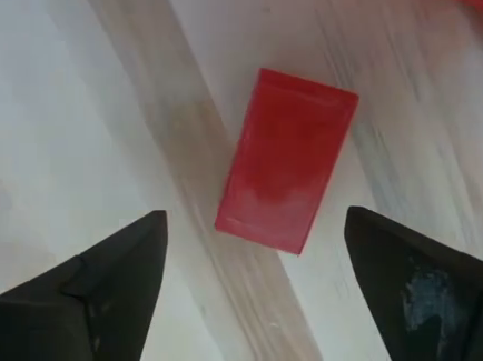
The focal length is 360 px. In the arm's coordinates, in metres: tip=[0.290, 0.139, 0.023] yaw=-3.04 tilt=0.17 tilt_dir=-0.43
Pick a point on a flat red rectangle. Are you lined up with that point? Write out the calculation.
Flat red rectangle: pixel (285, 160)
Spot straight below the gripper: (265, 206)
Error right in the image ≈ 0.006 m
Error up in the image ≈ 0.017 m
Image right, in the arm's axes = (cos(yaw), sin(yaw)) = (cos(-3.04), sin(-3.04)) = (-0.995, -0.101)
Image up, in the arm's axes = (-sin(yaw), cos(yaw)) = (0.101, -0.995)
Move = error right · image right + error up · image up = 0.006 · (-0.995, -0.101) + 0.017 · (0.101, -0.995) = (-0.004, -0.018) m
Goal = tip + move = (0.290, 0.139) + (-0.004, -0.018) = (0.286, 0.121) m
Distance to move = √((-0.004)² + (-0.018)²) = 0.018 m
Lined up (within 0.02 m)? 0.018 < 0.02, so yes
